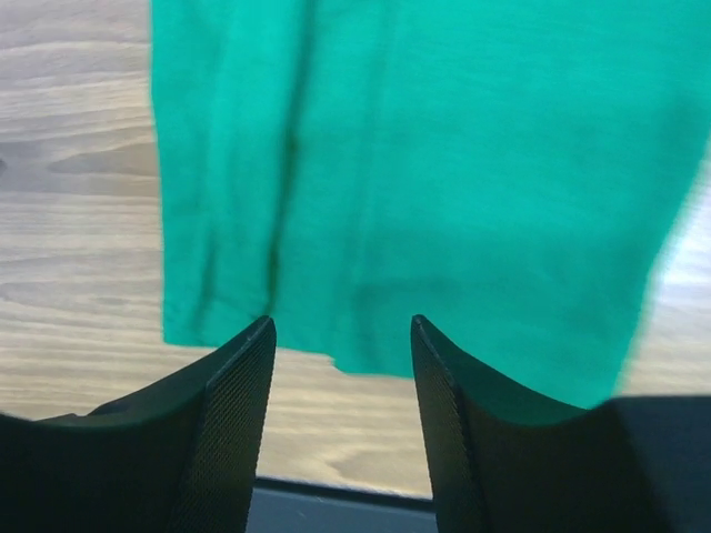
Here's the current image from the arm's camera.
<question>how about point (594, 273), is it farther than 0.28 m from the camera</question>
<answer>No.</answer>
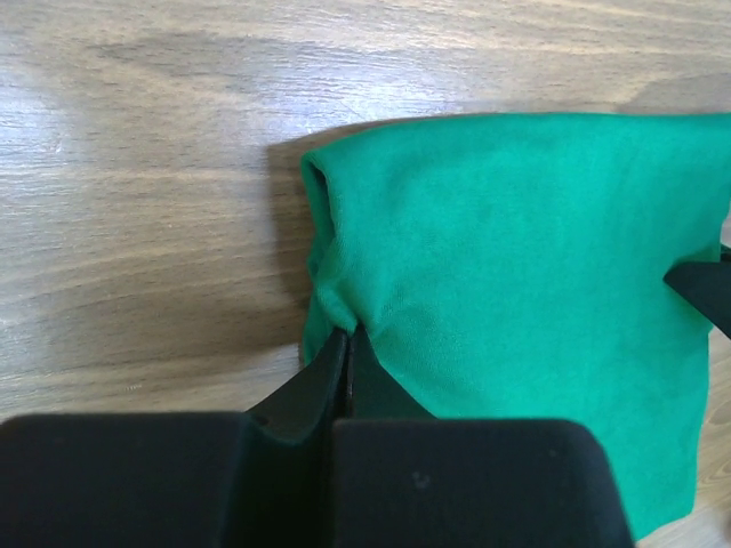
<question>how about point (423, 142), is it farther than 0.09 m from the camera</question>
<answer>Yes.</answer>
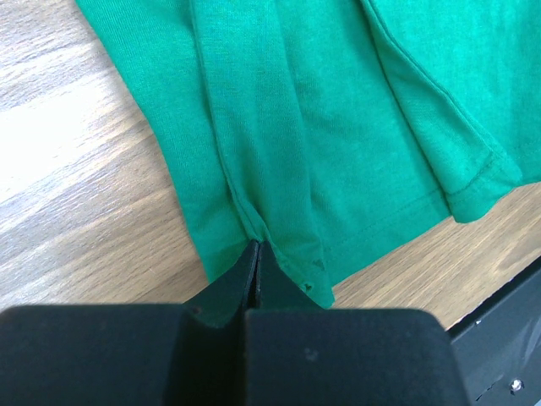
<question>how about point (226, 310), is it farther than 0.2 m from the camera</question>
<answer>No.</answer>
